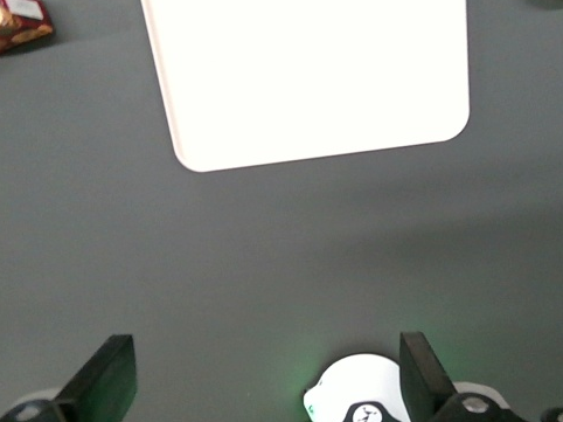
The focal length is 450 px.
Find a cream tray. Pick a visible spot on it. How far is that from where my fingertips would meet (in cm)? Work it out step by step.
Where the fingertips would meet: pixel (264, 334), depth ≈ 16.3 cm
Cream tray: pixel (306, 37), depth ≈ 55.3 cm
Ahead = object depth − fingertip depth = 55.3 − 16.3 = 39.0 cm
Right of the fingertips ≈ 2.3 cm
Down from the fingertips ≈ -23.8 cm
Total distance = √(ahead² + right² + down²) = √(39.0² + 2.3² + (-23.8)²) = 45.7 cm
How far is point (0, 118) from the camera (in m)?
0.582
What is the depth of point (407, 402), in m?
0.140
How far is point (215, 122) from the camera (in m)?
0.582
